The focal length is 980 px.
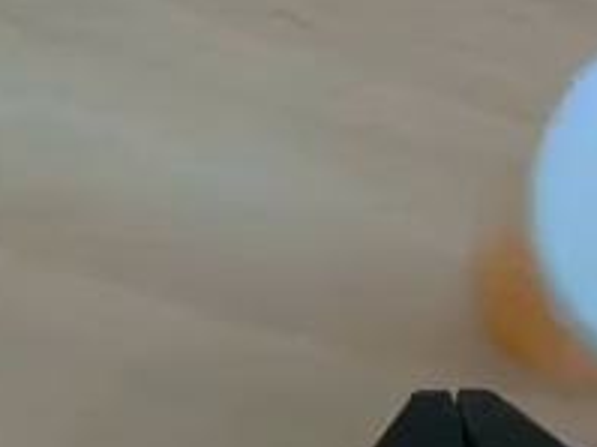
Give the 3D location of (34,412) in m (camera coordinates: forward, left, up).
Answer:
(0.170, 0.045, -0.033)

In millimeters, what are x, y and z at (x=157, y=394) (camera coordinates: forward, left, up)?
(169, 24, -30)

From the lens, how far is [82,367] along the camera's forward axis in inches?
6.74

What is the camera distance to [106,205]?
0.176 meters

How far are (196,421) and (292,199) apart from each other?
42 mm

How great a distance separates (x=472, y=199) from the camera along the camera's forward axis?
17.1 cm

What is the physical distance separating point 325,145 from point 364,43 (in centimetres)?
2.0

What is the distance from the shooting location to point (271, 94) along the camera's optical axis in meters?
0.177

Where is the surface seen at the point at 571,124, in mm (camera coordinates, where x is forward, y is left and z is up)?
(102, -29, 10)

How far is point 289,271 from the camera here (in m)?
0.171

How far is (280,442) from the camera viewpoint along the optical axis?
166 millimetres

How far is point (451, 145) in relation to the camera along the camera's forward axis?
173 millimetres

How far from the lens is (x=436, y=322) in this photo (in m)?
0.168

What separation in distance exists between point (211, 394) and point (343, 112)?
5.5cm

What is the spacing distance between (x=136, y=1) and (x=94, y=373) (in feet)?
0.222

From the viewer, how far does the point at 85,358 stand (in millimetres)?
171

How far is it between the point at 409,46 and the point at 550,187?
83mm
